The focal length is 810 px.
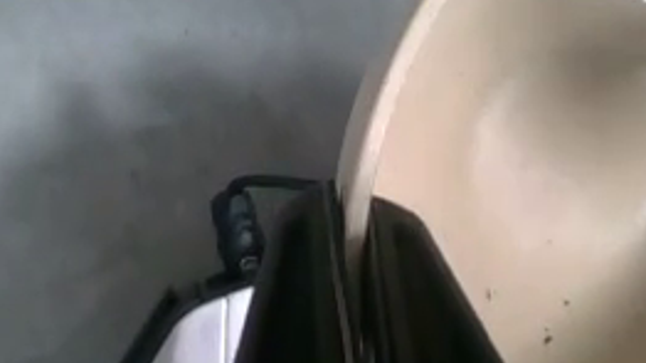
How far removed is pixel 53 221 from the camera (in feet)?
2.138

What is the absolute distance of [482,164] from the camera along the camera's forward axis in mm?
171

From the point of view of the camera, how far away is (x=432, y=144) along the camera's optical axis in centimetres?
16.2

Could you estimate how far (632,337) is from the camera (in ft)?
0.588

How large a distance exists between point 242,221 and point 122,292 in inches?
9.39

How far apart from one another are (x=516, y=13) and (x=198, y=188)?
53.4 cm

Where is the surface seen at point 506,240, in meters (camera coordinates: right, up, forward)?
(0.039, -0.013, 0.174)

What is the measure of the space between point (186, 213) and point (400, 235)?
58.2 centimetres

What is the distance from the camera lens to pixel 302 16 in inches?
27.03

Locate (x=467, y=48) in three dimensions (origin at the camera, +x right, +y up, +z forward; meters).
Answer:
(0.027, 0.025, 0.159)

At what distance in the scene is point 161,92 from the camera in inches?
26.19

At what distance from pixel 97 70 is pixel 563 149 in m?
0.537

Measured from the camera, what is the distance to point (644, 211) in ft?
0.604

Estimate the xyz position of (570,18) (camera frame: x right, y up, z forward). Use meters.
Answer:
(0.050, 0.033, 0.170)

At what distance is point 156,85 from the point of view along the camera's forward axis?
0.664 meters

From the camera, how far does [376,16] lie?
0.700 m
